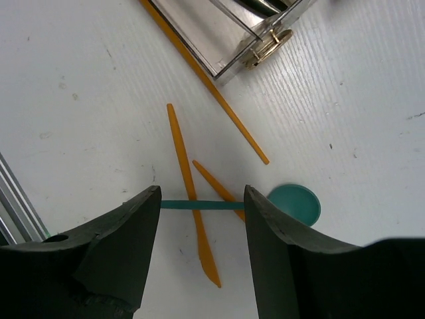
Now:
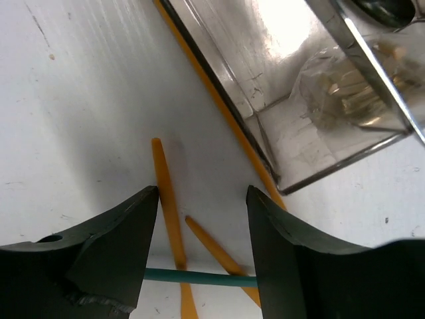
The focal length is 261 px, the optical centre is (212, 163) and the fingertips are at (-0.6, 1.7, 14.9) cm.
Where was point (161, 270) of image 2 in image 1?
[178, 201]
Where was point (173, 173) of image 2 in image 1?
[182, 129]
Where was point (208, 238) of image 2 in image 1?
[210, 176]
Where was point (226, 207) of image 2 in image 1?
[218, 149]
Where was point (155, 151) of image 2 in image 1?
[169, 112]
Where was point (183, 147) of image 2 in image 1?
[185, 108]
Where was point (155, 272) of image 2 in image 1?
[174, 203]
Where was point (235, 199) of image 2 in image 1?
[223, 142]
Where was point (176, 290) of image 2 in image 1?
[193, 226]
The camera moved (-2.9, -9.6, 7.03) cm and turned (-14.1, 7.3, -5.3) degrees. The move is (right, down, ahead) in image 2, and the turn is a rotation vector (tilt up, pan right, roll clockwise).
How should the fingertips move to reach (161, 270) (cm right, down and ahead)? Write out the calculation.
Match in image 1: (178, 201)
Lens distortion: small
Corrected for the turn = (178, 201) rotated by (14.1, -7.3, 5.3) degrees = (143, 132)
Parallax in y = 132 - 270 = -138 px
Pixels from centre = 132 - 163 = -31 px
Depth = (focal length · move down - pixels from centre · move ahead) / parallax = (261 · (-9.6) - (-31) · 7.03) / (-138) = (-2505.6 - (-217.93)) / (-138) = -2287.67 / (-138) = 16.6 cm
Right of the camera = (x - centre x) · depth / focal length = (161 - 212) · 16.6 / 261 = -3.2 cm
Down from the camera = (y - centre y) · depth / focal length = (270 - 163) · 16.6 / 261 = 6.8 cm
Offset = (right, down, depth) - fingertips = (-3.2, 6.8, 16.6) - (-0.6, 1.7, 14.9) = (-2.6, 5.1, 1.7) cm
Between the fingers? no
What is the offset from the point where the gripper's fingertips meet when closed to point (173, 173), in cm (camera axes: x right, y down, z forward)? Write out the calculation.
Match in image 1: (182, 129)
Lens distortion: small
Corrected for the turn = (182, 129) rotated by (14.1, -7.3, 5.3) degrees = (151, 54)
Parallax in y = 54 - 173 = -119 px
Pixels from centre = 54 - 163 = -109 px
Depth = (focal length · move down - pixels from centre · move ahead) / parallax = (261 · (-9.6) - (-109) · 7.03) / (-119) = (-2505.6 - (-766.27)) / (-119) = -1739.33 / (-119) = 14.6 cm
Right of the camera = (x - centre x) · depth / focal length = (173 - 212) · 14.6 / 261 = -2.2 cm
Down from the camera = (y - centre y) · depth / focal length = (173 - 163) · 14.6 / 261 = 0.6 cm
Offset = (right, down, depth) - fingertips = (-2.2, 0.6, 14.6) - (-0.6, 1.7, 14.9) = (-1.6, -1.1, -0.3) cm
Between the fingers? maybe
